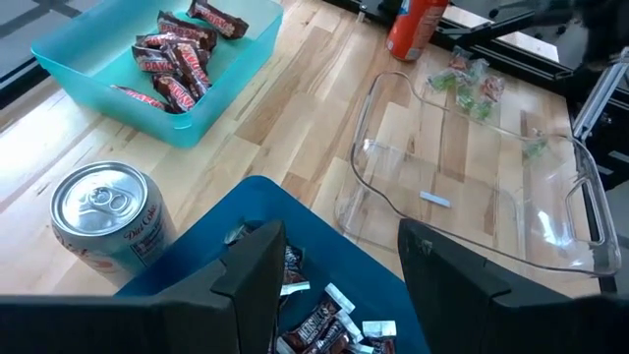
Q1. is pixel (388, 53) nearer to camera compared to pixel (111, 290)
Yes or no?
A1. No.

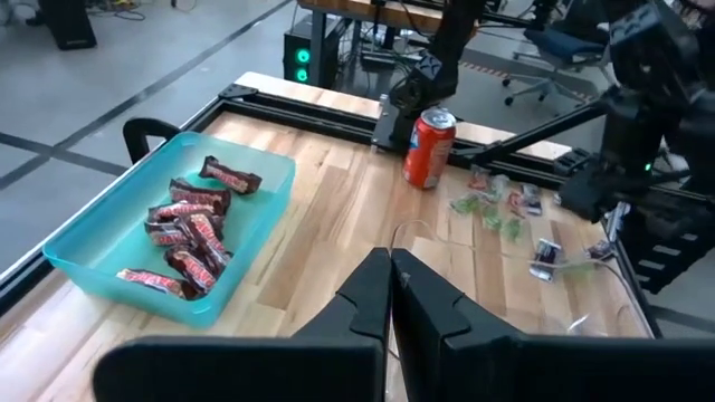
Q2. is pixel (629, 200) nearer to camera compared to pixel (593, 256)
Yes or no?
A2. Yes.

